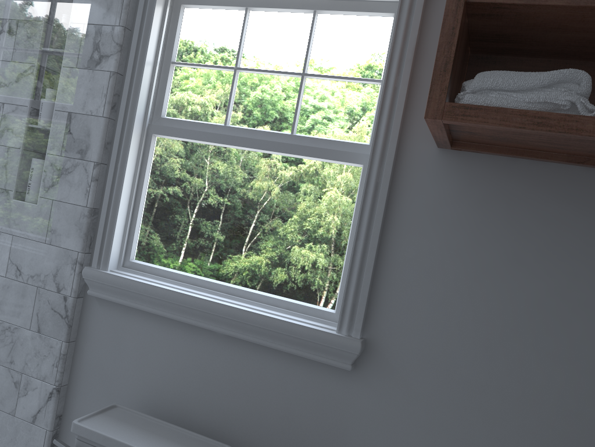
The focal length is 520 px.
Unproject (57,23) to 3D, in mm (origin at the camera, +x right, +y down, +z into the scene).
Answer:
(-2343, -1946, 5024)

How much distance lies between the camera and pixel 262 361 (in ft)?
5.30

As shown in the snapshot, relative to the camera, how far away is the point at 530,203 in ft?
4.51

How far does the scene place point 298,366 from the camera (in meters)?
1.57

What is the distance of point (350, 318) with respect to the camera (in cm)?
150

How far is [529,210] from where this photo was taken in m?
1.37

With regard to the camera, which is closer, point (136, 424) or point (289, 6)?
point (136, 424)

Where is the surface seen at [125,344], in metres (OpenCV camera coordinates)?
(-0.60, 0.42, 1.79)

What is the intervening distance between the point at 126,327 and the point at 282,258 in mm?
12048

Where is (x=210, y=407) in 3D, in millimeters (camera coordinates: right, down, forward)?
(-282, 594, 1670)

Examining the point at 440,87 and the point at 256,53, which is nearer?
the point at 440,87

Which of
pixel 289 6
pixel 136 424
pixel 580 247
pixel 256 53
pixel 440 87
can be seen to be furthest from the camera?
pixel 256 53

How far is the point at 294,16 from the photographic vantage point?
14.9 meters

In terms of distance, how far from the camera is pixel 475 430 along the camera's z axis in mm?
1395

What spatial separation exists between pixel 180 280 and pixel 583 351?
123 cm

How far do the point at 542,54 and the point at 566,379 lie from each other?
84 centimetres

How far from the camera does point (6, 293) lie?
3.97 m

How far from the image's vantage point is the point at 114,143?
5.96 ft

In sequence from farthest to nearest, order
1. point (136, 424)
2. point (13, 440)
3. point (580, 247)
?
point (13, 440), point (136, 424), point (580, 247)

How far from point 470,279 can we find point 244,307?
2.25 ft

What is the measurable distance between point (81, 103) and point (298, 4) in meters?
3.86

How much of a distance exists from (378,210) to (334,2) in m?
0.71
